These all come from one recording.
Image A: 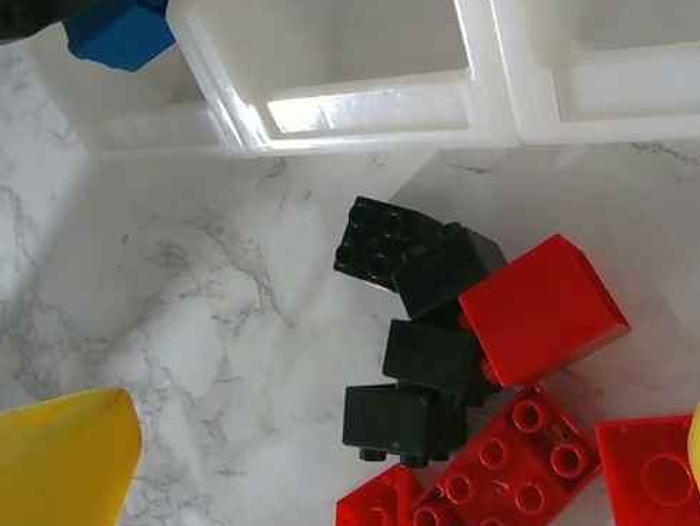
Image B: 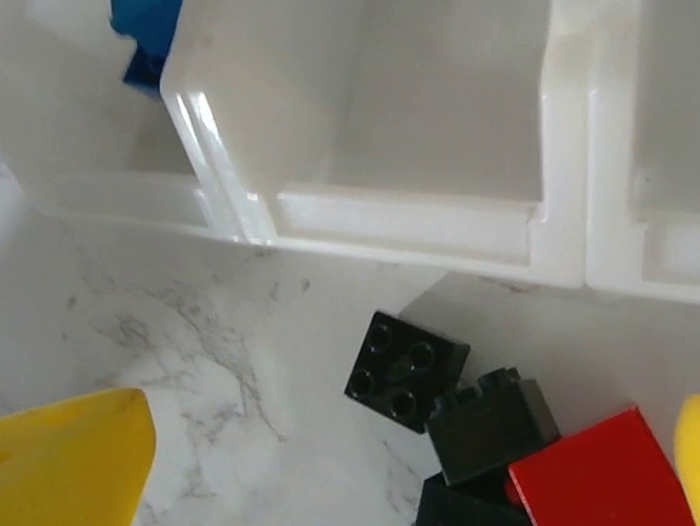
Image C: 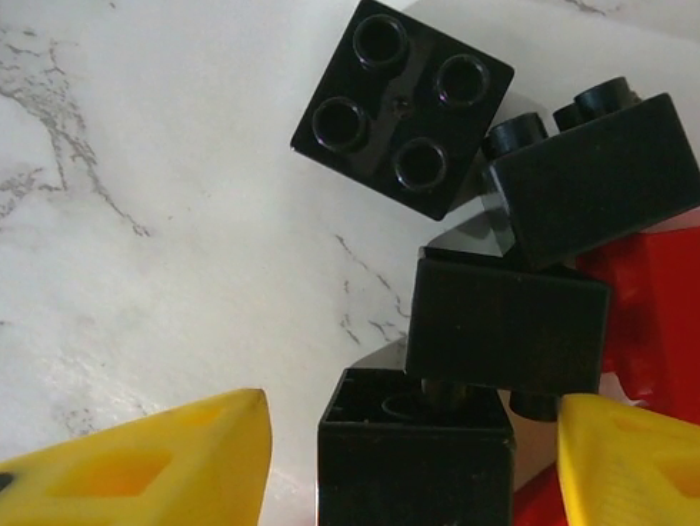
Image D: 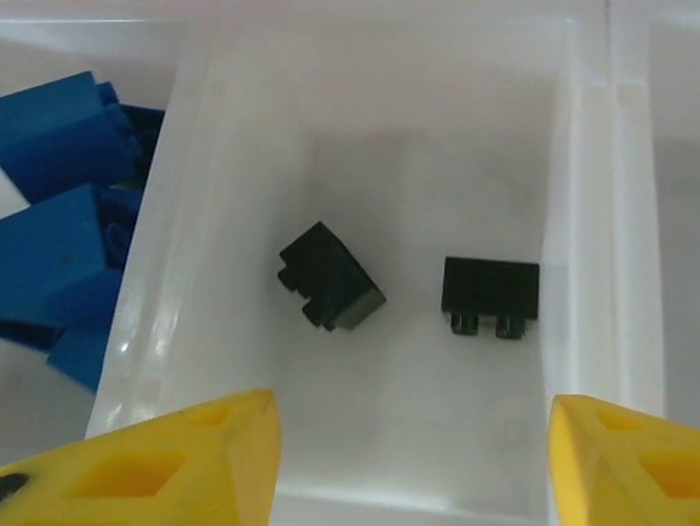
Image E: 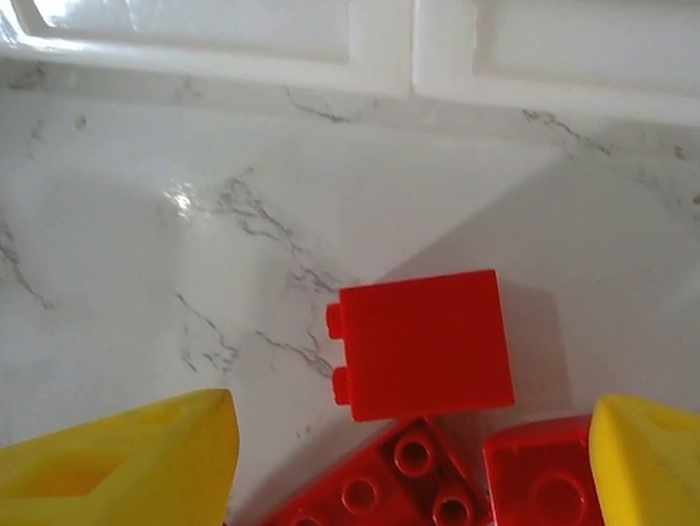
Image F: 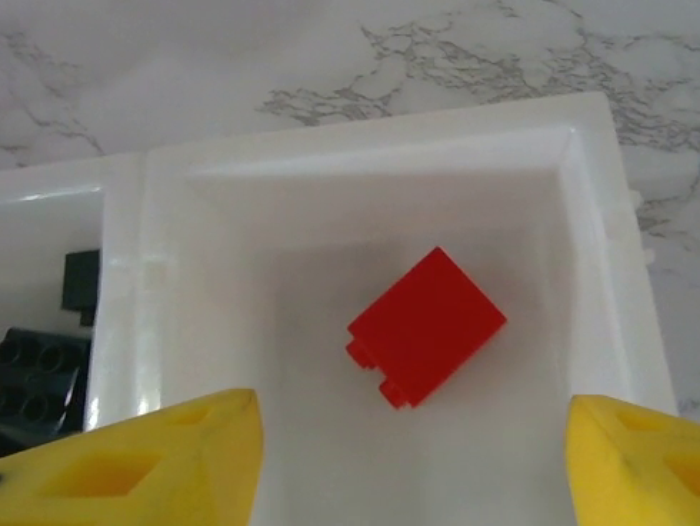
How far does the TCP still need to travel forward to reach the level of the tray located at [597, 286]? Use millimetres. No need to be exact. 47 millimetres
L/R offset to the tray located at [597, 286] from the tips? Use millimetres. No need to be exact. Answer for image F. right by 44 millimetres
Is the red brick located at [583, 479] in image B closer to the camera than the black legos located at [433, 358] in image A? yes
